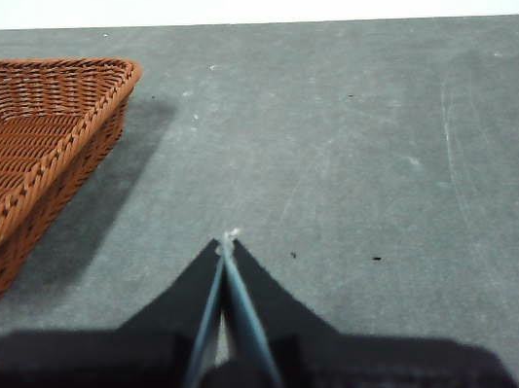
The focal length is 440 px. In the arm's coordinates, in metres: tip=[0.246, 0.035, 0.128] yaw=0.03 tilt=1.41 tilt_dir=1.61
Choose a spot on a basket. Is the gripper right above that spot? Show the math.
Basket: at (9, 165)
Spot straight below the gripper: below the image
Offset right in the image: about -0.199 m
Offset up in the image: about 0.234 m
Image right, in the arm's axes = (cos(yaw), sin(yaw)) = (cos(0.03), sin(0.03)) = (1.000, 0.030)
Image up, in the arm's axes = (-sin(yaw), cos(yaw)) = (-0.030, 1.000)
Move = offset right * image right + offset up * image up = -0.199 * (1.000, 0.030) + 0.234 * (-0.030, 1.000) = (-0.206, 0.228) m
New position = tip + move = (0.246, 0.035) + (-0.206, 0.228) = (0.040, 0.263) m
Length of the move = sqrt((-0.206)^2 + 0.228^2) = 0.307 m
Lined up (within 0.02 m)? 0.307 >= 0.02, so no
